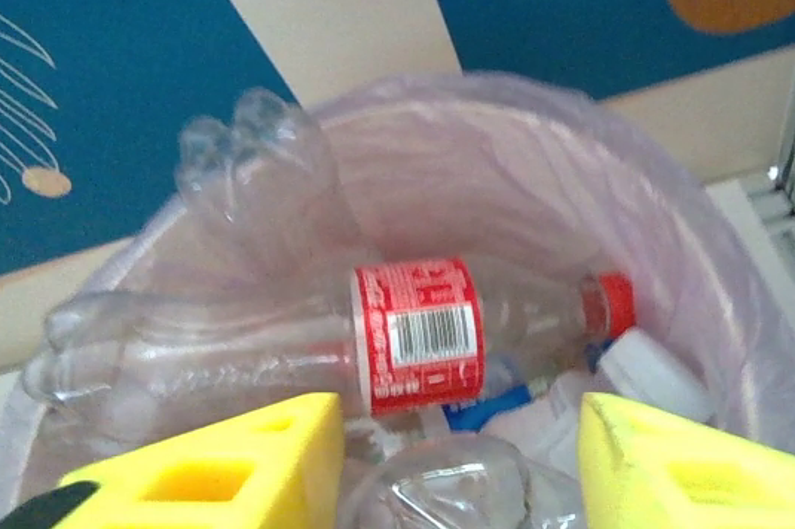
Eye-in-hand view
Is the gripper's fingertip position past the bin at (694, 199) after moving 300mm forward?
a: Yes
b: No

a

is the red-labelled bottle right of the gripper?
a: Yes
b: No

b

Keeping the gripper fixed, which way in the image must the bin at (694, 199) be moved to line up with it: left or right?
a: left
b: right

a

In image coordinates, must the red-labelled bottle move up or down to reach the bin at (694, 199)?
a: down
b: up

b

